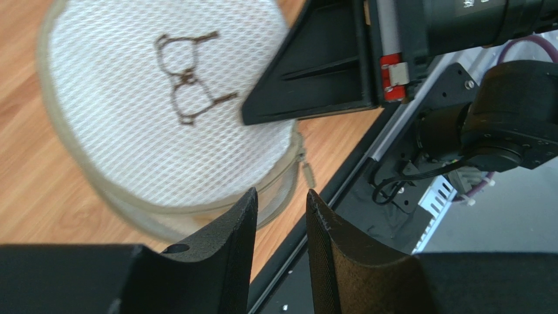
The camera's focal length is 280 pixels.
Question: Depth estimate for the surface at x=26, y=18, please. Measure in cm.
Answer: The surface at x=26, y=18 appears at a camera distance of 23.8 cm.

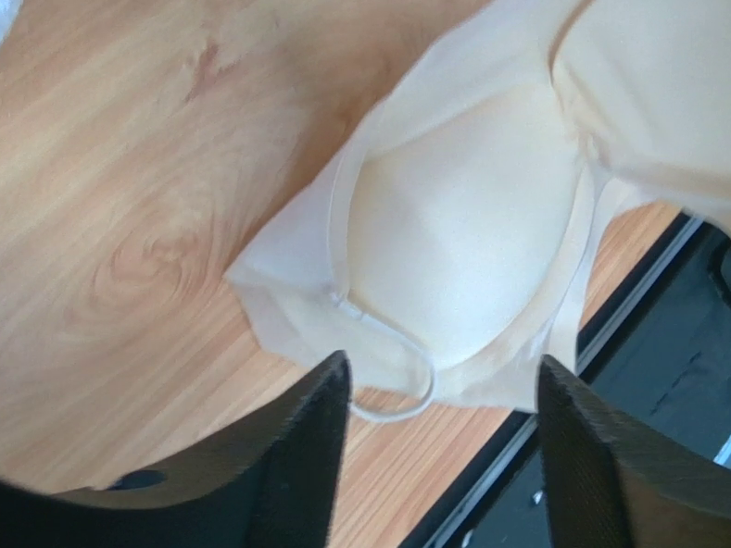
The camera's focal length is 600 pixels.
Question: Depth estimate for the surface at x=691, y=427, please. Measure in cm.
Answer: The surface at x=691, y=427 appears at a camera distance of 34.0 cm.

